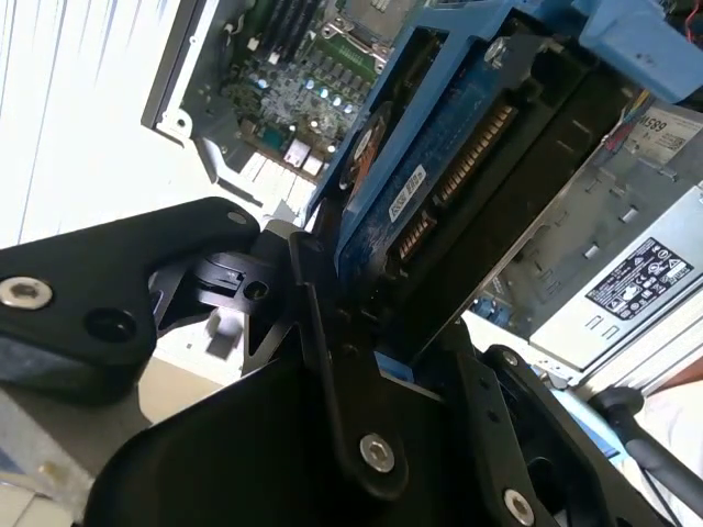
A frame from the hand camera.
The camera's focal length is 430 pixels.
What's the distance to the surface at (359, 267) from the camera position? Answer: ~0.112 m.
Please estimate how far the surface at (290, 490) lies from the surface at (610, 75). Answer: ~0.086 m.
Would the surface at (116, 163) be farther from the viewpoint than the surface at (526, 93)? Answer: Yes.
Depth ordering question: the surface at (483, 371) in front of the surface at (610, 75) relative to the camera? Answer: No.
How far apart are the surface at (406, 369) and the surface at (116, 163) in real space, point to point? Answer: ~0.475 m.
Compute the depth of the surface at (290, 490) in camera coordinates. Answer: ~0.061 m.
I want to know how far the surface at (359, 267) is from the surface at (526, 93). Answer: ~0.055 m.
